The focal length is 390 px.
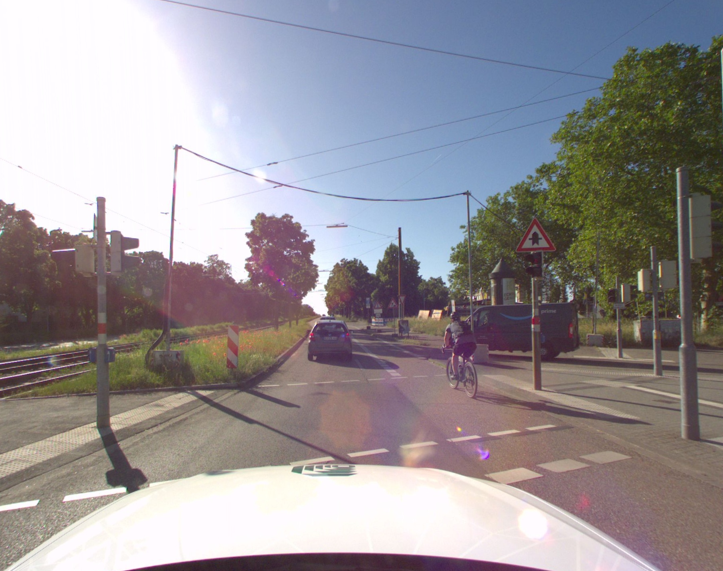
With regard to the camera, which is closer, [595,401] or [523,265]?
[595,401]

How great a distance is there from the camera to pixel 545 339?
15.7 m

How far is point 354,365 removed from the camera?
12.9 m

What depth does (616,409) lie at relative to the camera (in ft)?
23.1

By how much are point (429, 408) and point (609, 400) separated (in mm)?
3597

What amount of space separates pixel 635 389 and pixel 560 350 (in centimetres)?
640

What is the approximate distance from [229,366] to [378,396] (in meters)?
3.66

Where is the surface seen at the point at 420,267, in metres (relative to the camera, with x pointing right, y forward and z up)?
(9.68, 68.88, 2.96)

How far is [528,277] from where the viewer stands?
44.4m

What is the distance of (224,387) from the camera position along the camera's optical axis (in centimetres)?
829

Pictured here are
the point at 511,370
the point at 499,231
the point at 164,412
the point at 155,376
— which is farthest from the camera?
the point at 499,231

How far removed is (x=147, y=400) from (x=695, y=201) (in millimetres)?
9035

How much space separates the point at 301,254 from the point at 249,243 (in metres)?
4.27

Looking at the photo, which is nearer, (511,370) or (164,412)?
(164,412)

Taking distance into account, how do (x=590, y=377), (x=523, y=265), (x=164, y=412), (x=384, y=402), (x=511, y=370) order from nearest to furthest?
(x=164, y=412)
(x=384, y=402)
(x=590, y=377)
(x=511, y=370)
(x=523, y=265)

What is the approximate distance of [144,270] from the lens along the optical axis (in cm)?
5824

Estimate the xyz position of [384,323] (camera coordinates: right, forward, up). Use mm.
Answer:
(2832, 53827, -5196)

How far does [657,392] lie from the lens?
28.9ft

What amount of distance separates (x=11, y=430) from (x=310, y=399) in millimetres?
4656

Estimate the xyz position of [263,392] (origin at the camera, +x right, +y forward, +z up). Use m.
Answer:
(-2.16, 8.08, -2.27)

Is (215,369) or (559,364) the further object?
(559,364)

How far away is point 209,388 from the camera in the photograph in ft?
27.1

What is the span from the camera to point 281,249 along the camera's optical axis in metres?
27.9
